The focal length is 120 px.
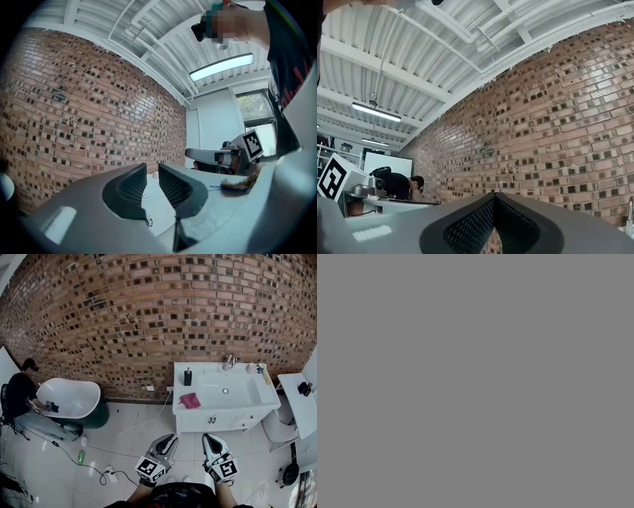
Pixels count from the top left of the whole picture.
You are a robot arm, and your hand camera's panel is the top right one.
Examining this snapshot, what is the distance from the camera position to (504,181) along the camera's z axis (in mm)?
927

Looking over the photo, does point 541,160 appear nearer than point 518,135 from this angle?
Yes

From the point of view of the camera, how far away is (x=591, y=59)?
605 millimetres

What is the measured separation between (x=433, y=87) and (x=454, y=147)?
46.54 inches

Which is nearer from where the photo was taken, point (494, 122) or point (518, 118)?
point (518, 118)

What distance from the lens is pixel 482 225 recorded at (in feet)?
0.257

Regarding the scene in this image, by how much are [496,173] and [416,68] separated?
1.975 metres

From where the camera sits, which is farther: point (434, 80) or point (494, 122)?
point (434, 80)

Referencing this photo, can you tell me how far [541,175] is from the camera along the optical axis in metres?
0.716

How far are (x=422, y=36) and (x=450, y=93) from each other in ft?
3.835

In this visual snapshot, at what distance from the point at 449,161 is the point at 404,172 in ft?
5.692

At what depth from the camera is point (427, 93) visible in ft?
6.822

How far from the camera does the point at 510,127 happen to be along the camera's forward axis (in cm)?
104.2

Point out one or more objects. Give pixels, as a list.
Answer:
- faucet [631, 213]

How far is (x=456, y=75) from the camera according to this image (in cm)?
195.6

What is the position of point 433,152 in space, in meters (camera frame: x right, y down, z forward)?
(-0.769, 0.458, 2.110)

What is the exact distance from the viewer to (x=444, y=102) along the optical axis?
2311mm

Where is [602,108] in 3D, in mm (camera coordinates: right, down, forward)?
(832, -146, 504)
